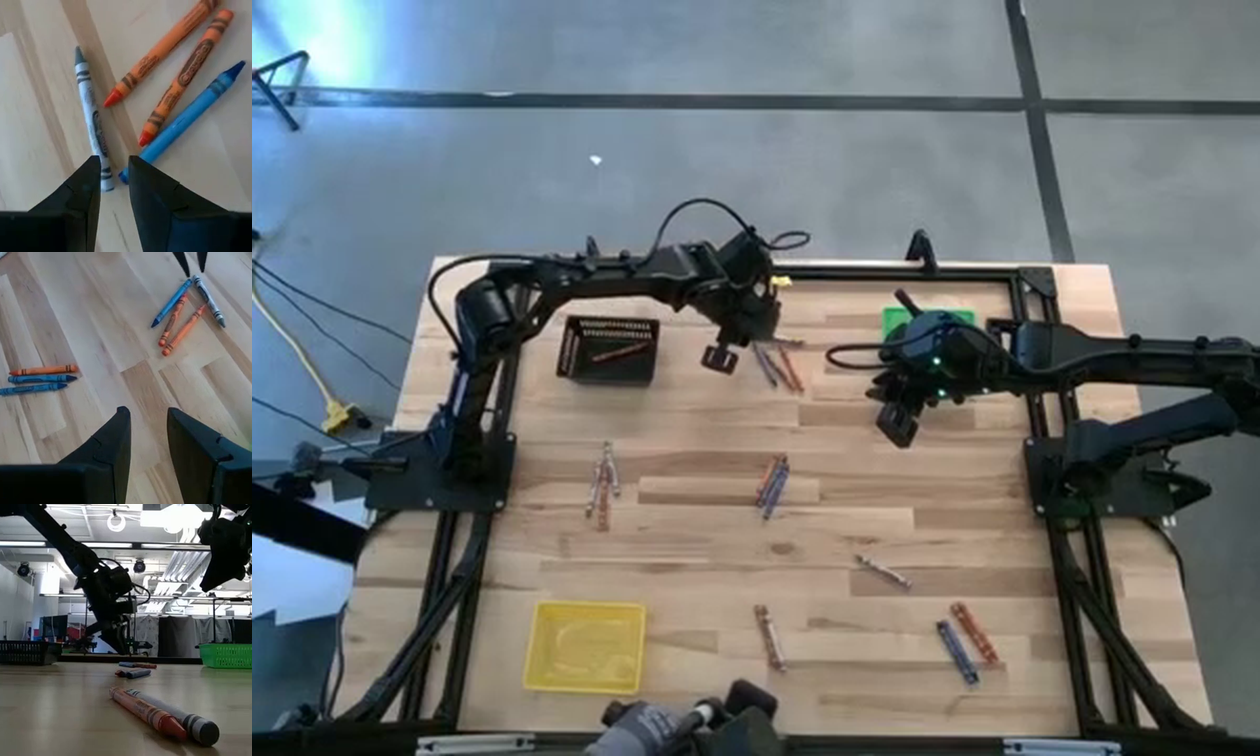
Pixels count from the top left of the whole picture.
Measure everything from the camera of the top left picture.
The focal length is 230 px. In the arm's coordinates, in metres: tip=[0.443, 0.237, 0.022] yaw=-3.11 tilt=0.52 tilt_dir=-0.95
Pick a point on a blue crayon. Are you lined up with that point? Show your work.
Blue crayon: pixel (186, 120)
Spot straight below the gripper: (127, 162)
Offset right in the picture ≈ 0.034 m
Offset up in the picture ≈ 0.024 m
Picture right, in the arm's axes = (cos(yaw), sin(yaw)) = (cos(-3.11), sin(-3.11)) = (-1.000, -0.032)
Picture up, in the arm's axes = (-sin(yaw), cos(yaw)) = (0.032, -1.000)
Move = offset right × picture right + offset up × picture up = 0.034 × (-1.000, -0.032) + 0.024 × (0.032, -1.000) = (-0.033, -0.025) m
Goal = tip + move = (0.443, 0.237) + (-0.033, -0.025) = (0.410, 0.212) m
Distance to move = √((-0.033)² + (-0.025)²) = 0.041 m
Lined up (within 0.02 m)? 0.041 ≥ 0.02, so no
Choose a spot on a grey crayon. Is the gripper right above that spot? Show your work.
Grey crayon: pixel (94, 120)
Spot straight below the gripper: (127, 162)
Offset right in the picture ≈ -0.018 m
Offset up in the picture ≈ 0.026 m
Picture right, in the arm's axes = (cos(yaw), sin(yaw)) = (cos(-3.11), sin(-3.11)) = (-1.000, -0.032)
Picture up, in the arm's axes = (-sin(yaw), cos(yaw)) = (0.032, -1.000)
Move = offset right × picture right + offset up × picture up = -0.018 × (-1.000, -0.032) + 0.026 × (0.032, -1.000) = (0.019, -0.025) m
Goal = tip + move = (0.443, 0.237) + (0.019, -0.025) = (0.462, 0.212) m
Distance to move = √(0.019² + (-0.025)²) = 0.031 m
Lined up (within 0.02 m)? 0.031 ≥ 0.02, so no
